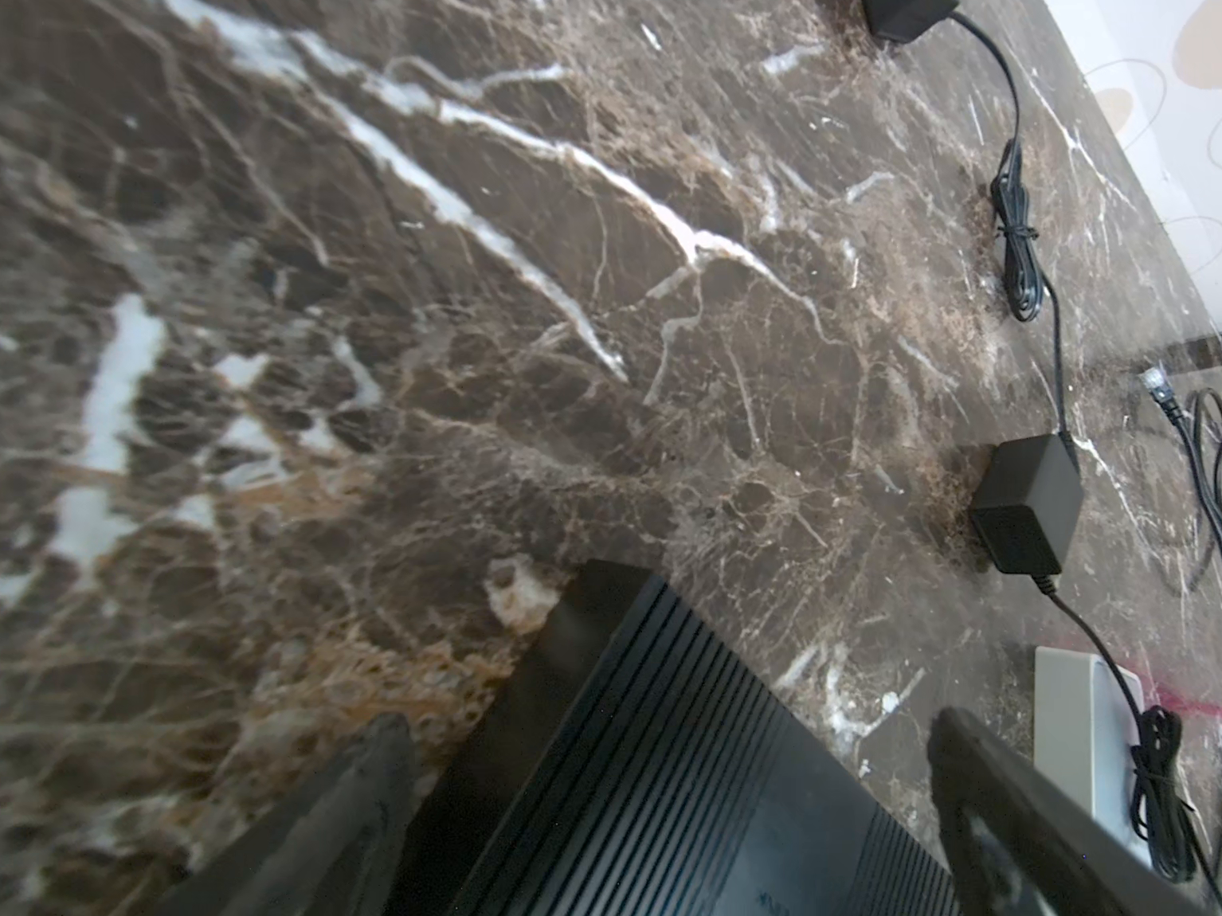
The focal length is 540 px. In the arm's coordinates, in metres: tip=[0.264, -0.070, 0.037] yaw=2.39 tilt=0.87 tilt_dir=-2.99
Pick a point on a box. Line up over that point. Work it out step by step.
Box: at (657, 788)
Spot straight below the gripper: (646, 739)
Offset right in the picture ~ 0.002 m
Offset up in the picture ~ -0.008 m
Picture right, in the arm's axes = (cos(yaw), sin(yaw)) = (cos(2.39), sin(2.39)) = (-0.731, 0.683)
Picture up, in the arm's axes = (-sin(yaw), cos(yaw)) = (-0.683, -0.731)
Move = offset right * picture right + offset up * picture up = 0.002 * (-0.731, 0.683) + (-0.008) * (-0.683, -0.731) = (0.004, 0.007) m
New position = tip + move = (0.264, -0.070) + (0.004, 0.007) = (0.268, -0.063) m
Distance to move = sqrt(0.004**2 + 0.007**2) = 0.008 m
Lined up to begin with (within 0.02 m)? 0.008 < 0.02, so yes
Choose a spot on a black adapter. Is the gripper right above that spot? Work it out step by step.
Black adapter: at (1025, 503)
Spot straight below the gripper: (646, 739)
Offset right in the picture ~ 0.182 m
Offset up in the picture ~ 0.045 m
Picture right, in the arm's axes = (cos(yaw), sin(yaw)) = (cos(2.39), sin(2.39)) = (-0.731, 0.683)
Picture up, in the arm's axes = (-sin(yaw), cos(yaw)) = (-0.683, -0.731)
Move = offset right * picture right + offset up * picture up = 0.182 * (-0.731, 0.683) + 0.045 * (-0.683, -0.731) = (-0.164, 0.091) m
New position = tip + move = (0.264, -0.070) + (-0.164, 0.091) = (0.100, 0.021) m
Distance to move = sqrt((-0.164)**2 + 0.091**2) = 0.188 m
Lined up (within 0.02 m)? 0.188 >= 0.02, so no
